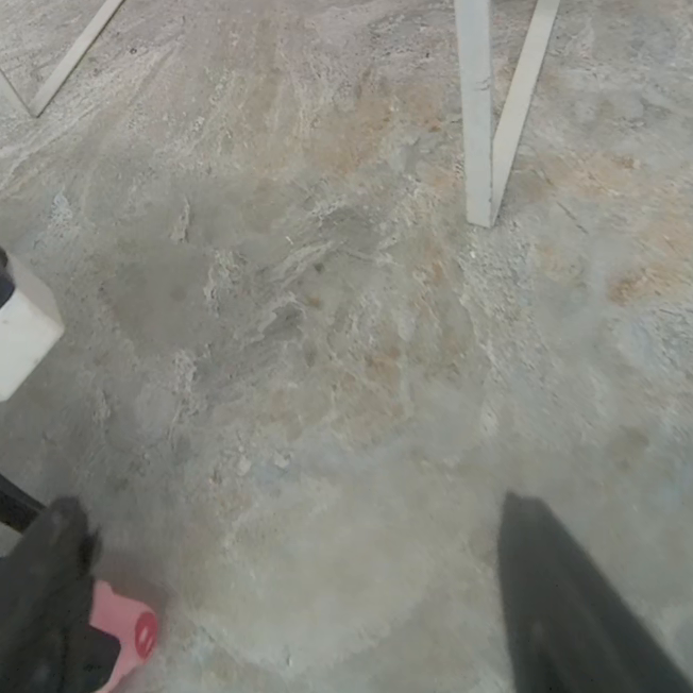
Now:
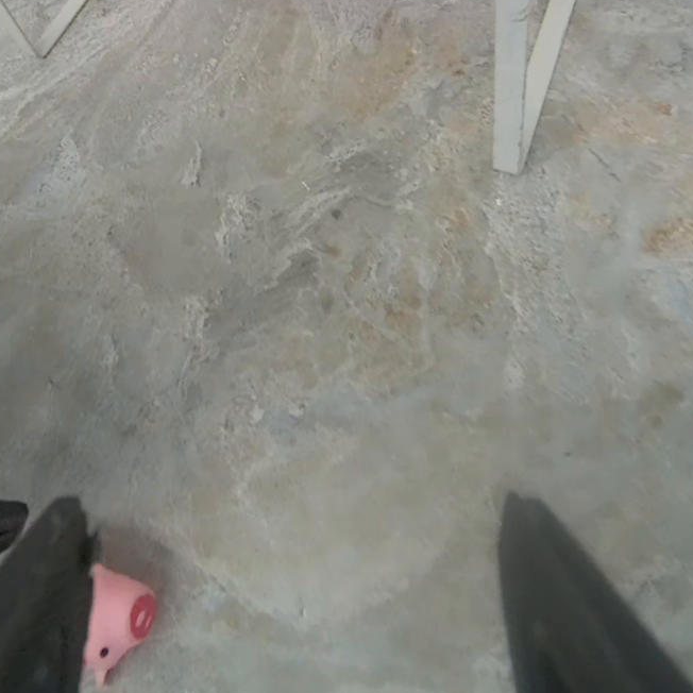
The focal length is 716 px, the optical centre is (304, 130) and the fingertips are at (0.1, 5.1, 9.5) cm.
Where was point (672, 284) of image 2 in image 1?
[636, 332]
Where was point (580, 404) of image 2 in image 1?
[552, 450]
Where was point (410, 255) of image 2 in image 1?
[390, 307]
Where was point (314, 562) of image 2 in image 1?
[300, 611]
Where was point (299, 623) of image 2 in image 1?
[285, 672]
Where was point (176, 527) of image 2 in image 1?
[166, 580]
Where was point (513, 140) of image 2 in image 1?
[484, 196]
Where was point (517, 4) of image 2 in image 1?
[478, 76]
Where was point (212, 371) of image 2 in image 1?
[200, 424]
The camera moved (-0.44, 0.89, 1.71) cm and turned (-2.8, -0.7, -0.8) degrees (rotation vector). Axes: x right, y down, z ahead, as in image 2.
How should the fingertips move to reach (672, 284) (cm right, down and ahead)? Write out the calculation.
In image 1: (636, 332)
Lens distortion: small
With the camera's turn undone = (636, 332) rotated by (2.8, 0.7, 0.8) degrees = (640, 300)
Disparity in x = 640 - 672 = -32 px
Pixels from centre = 640 - 304 = 336 px
Depth = (focal length * move right - pixels from centre * move ahead) / disparity = (716 * (-0.44) - 336 * 1.71) / (-32) = (-315.04 - 574.56) / (-32) = -889.6 / (-32) = 27.8 cm
Right of the camera ~ 14.4 cm
Down from the camera ~ 5.6 cm
Offset = (right, down, depth) - fingertips = (14.4, 5.6, 27.8) - (0.1, 5.1, 9.5) = (14.3, 0.5, 18.3) cm
If I closed now, would that point be between the fingertips? no
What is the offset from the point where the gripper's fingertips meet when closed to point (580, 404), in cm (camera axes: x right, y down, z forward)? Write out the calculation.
In image 1: (552, 450)
Lens distortion: small
With the camera's turn undone = (552, 450) rotated by (2.8, 0.7, 0.8) degrees = (552, 414)
Disparity in x = 552 - 580 = -28 px
Pixels from centre = 552 - 304 = 248 px
Depth = (focal length * move right - pixels from centre * move ahead) / disparity = (716 * (-0.44) - 248 * 1.71) / (-28) = (-315.04 - 424.08) / (-28) = -739.12 / (-28) = 26.4 cm
Right of the camera ~ 10.3 cm
Down from the camera ~ 9.5 cm
Offset = (right, down, depth) - fingertips = (10.3, 9.5, 26.4) - (0.1, 5.1, 9.5) = (10.2, 4.4, 16.9) cm
If I closed now, would that point be between the fingertips? no
